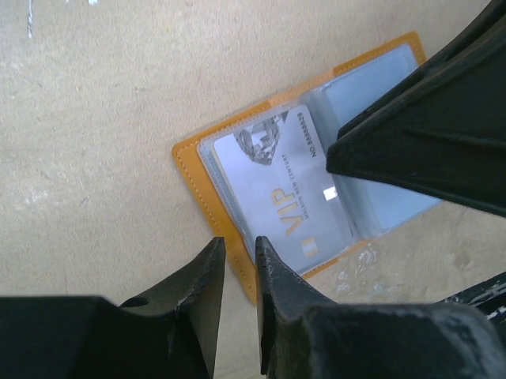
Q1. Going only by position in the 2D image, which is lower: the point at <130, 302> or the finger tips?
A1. In the 2D image, the point at <130, 302> appears lower than the finger tips.

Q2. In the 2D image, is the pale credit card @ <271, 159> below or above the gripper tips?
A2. In the 2D image, the pale credit card @ <271, 159> is above the gripper tips.

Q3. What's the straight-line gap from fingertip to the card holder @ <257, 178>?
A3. It measures 1.4 inches.

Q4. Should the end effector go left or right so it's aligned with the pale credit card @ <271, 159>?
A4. For the pale credit card, it's right.

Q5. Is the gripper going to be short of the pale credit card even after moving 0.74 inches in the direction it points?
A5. yes

